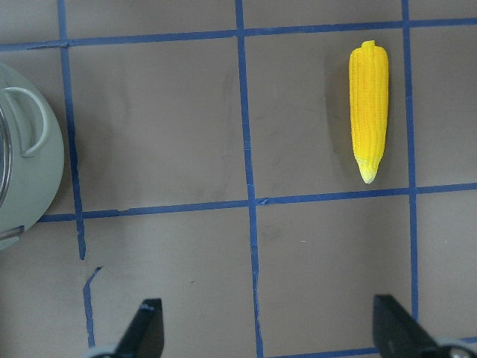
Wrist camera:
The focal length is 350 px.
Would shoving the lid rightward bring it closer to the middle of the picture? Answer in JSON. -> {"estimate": "yes"}
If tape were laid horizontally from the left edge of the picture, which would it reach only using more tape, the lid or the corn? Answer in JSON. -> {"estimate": "the corn"}
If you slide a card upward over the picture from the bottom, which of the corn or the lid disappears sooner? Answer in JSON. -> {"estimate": "the lid"}
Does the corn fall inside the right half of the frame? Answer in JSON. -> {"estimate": "yes"}
